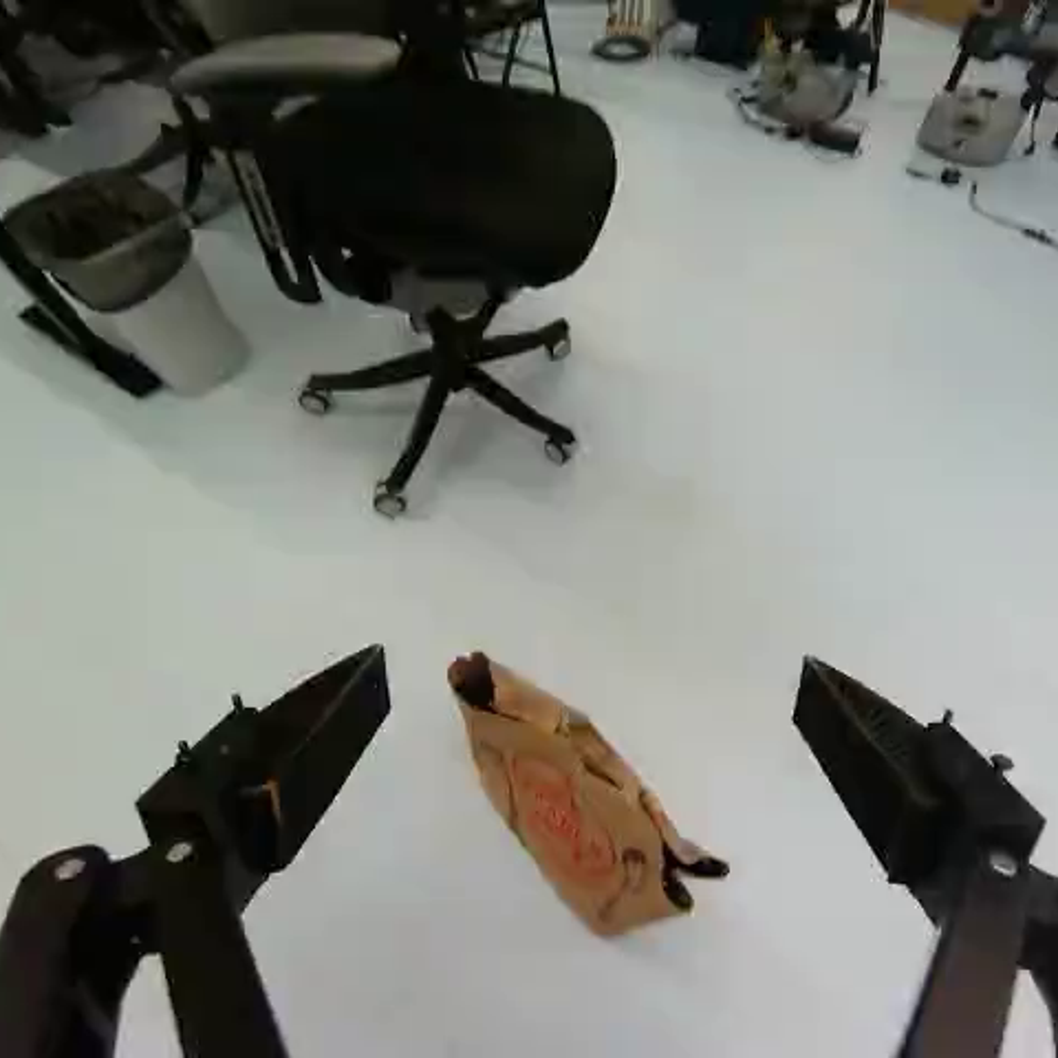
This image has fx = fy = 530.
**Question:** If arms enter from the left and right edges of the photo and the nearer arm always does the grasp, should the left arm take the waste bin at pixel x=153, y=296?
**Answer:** Yes.

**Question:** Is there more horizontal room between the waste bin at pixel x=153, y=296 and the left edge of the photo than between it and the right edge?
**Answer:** No.

